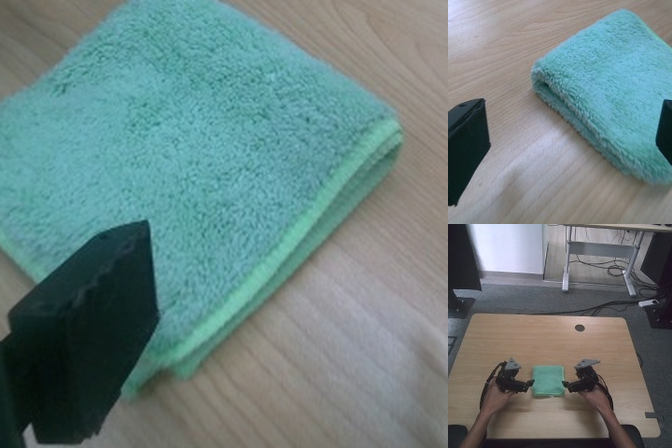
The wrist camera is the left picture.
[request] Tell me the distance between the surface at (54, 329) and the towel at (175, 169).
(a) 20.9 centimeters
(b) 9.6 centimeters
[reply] (b)
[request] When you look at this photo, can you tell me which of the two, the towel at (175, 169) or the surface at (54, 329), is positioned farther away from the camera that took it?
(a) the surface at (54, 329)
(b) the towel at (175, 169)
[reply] (b)
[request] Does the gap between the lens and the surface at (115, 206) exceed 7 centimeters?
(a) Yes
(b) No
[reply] (a)
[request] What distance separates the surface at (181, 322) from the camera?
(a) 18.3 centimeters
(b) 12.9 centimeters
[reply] (b)
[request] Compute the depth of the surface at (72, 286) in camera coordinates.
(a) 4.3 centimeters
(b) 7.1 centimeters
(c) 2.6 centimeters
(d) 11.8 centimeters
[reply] (b)
